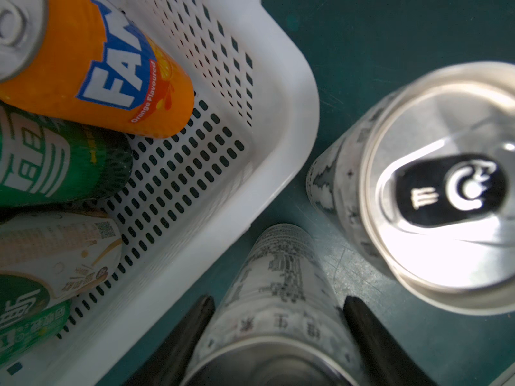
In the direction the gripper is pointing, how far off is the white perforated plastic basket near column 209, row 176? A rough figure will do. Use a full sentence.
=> For the fingertips to be even with the white perforated plastic basket near column 209, row 176, the arm must advance 119 millimeters.
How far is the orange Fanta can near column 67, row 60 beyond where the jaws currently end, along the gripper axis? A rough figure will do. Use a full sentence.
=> In the gripper's forward direction, the gap from the tips to the orange Fanta can near column 67, row 60 measures 40 millimeters.
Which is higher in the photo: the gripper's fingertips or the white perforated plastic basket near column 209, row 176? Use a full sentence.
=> In the photo, the white perforated plastic basket near column 209, row 176 appears higher than the gripper's fingertips.
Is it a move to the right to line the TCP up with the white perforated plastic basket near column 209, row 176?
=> No
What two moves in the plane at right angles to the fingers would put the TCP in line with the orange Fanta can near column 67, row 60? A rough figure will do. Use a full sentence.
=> The lateral and vertical move bringing the gripper in line with the orange Fanta can near column 67, row 60 is 88 millimeters left and 91 millimeters up.
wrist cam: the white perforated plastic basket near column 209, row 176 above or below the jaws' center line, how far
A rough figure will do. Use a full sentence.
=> From the hand camera's perspective, the white perforated plastic basket near column 209, row 176 is offset from the gripper centerline by 6 millimeters up.
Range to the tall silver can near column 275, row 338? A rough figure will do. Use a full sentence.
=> The distance from the camera to the tall silver can near column 275, row 338 comes out to 53 millimeters.
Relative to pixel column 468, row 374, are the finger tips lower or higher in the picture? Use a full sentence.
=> In the picture, the finger tips appear higher than pixel column 468, row 374.
